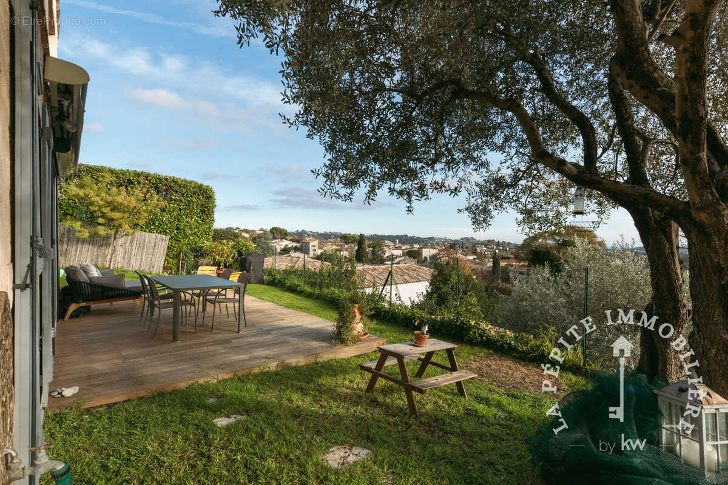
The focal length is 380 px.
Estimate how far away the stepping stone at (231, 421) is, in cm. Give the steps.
Opposite edges: (213, 423), (246, 416)
Physical size ≈ 30.3 cm
Apparent size = √((246 - 213)² + (423 - 416)²) = 34 px
Depth = focal length · physical size / apparent size = 380 · 30.3 / 34 = 338.6 cm
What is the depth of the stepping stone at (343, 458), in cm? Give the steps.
Opposite edges: (321, 458), (371, 452)
Physical size ≈ 39.3 cm
Apparent size = √((371 - 321)² + (458 - 452)²) = 50 px
Depth = focal length · physical size / apparent size = 380 · 39.3 / 50 = 298.7 cm
